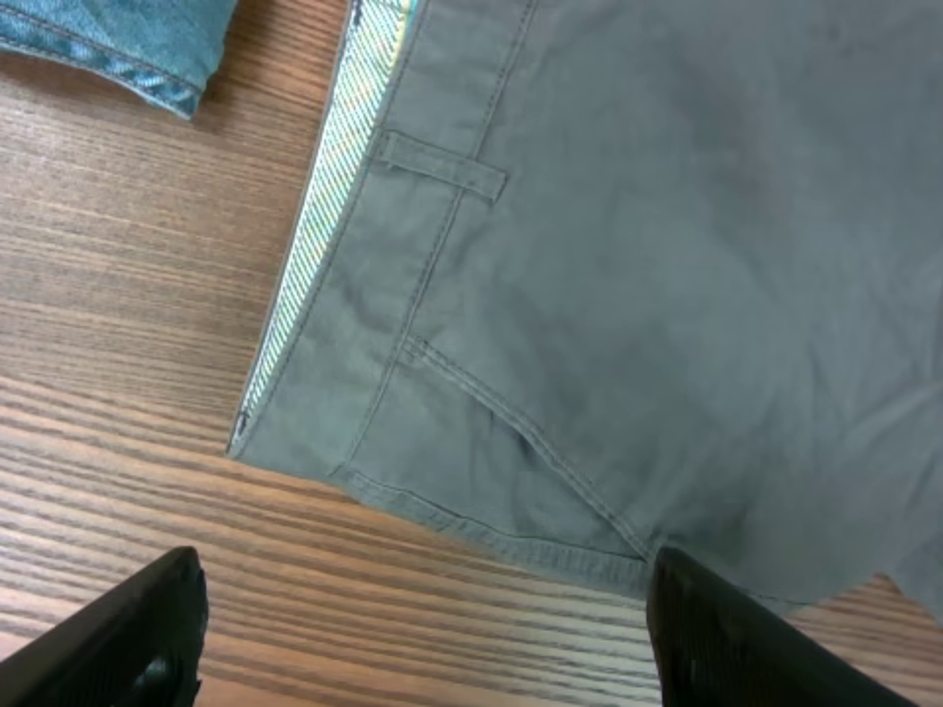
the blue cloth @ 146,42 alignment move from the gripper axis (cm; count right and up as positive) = -8.1, 7.3
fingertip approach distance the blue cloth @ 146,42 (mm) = 130
